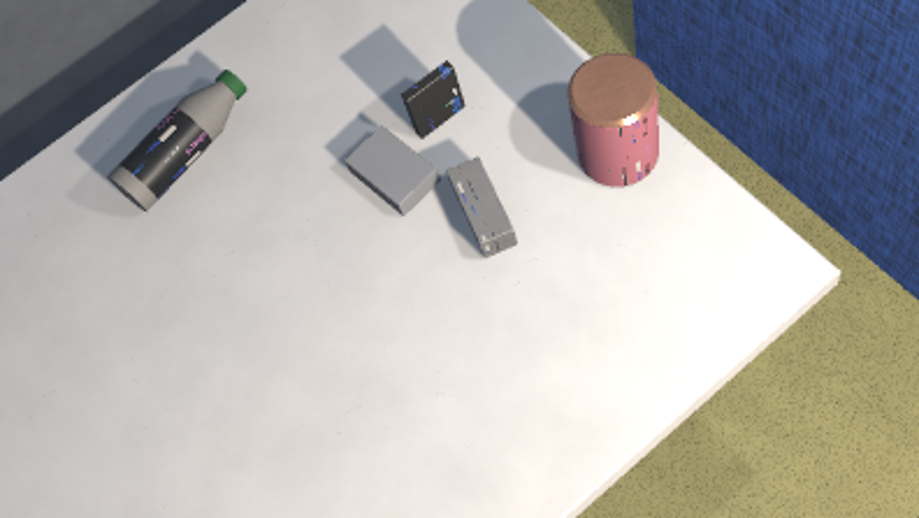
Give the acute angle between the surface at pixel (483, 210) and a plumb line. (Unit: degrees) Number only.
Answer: 89
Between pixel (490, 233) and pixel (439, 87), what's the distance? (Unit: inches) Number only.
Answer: 6
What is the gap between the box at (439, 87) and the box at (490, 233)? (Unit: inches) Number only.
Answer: 2
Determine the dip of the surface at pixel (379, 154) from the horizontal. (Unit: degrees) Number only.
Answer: 0
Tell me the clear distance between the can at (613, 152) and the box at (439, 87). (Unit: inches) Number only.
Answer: 5
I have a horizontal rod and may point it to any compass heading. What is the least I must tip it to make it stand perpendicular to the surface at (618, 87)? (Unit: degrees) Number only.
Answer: 90
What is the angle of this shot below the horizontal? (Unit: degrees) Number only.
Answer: 63
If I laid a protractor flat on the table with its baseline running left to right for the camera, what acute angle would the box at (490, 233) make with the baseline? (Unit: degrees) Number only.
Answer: 68
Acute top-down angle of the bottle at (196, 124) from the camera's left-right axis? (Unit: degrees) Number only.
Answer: 51
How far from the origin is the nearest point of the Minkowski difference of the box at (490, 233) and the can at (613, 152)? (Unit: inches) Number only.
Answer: 3
